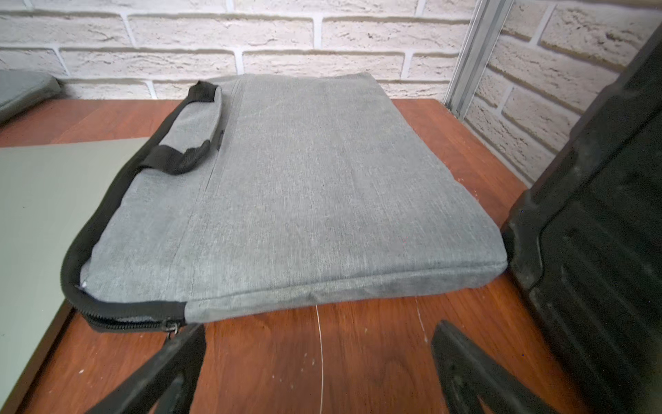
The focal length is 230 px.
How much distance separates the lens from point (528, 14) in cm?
30.4

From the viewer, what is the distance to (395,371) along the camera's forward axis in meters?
0.132

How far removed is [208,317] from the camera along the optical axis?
5.36 inches

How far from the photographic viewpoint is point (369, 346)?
0.463 feet

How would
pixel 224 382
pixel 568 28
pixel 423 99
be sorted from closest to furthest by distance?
pixel 224 382 < pixel 568 28 < pixel 423 99

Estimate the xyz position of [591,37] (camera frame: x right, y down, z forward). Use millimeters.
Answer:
(274, -159, 237)

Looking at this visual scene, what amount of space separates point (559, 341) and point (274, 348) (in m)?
0.164

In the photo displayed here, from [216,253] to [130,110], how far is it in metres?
0.374

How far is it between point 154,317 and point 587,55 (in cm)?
43.9

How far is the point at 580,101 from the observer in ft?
0.816

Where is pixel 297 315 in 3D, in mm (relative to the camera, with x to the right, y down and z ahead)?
(-18, 68, 153)

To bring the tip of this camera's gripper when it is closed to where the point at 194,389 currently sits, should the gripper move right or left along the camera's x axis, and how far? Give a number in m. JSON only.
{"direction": "left", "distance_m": 0.047}

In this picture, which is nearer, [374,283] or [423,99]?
[374,283]

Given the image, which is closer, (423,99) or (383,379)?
(383,379)

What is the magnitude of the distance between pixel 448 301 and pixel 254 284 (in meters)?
0.129

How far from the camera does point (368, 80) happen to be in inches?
15.03

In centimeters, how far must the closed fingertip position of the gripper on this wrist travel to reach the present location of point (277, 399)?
6.1

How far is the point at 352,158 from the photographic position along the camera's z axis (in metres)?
0.224

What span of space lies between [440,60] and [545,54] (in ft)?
0.542

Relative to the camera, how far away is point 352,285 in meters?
0.145

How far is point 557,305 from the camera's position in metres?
0.133

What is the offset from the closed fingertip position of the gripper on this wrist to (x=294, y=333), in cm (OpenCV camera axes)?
(-1.9, 2.4, 5.1)

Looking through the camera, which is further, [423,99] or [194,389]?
[423,99]

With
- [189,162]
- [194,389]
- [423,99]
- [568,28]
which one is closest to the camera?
[194,389]

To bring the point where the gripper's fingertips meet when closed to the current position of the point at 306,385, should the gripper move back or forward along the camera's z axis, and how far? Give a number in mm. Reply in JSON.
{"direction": "forward", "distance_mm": 33}

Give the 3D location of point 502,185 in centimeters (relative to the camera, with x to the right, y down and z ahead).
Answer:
(19.2, -2.0, 24.9)

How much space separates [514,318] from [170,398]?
0.624ft
